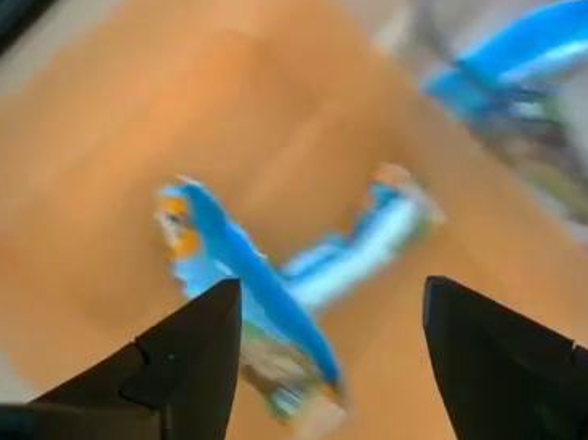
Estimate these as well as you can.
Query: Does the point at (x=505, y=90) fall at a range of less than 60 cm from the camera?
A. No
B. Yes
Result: B.
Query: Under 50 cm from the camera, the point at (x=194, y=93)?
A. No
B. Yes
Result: B.
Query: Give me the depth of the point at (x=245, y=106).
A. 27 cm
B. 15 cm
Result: A.
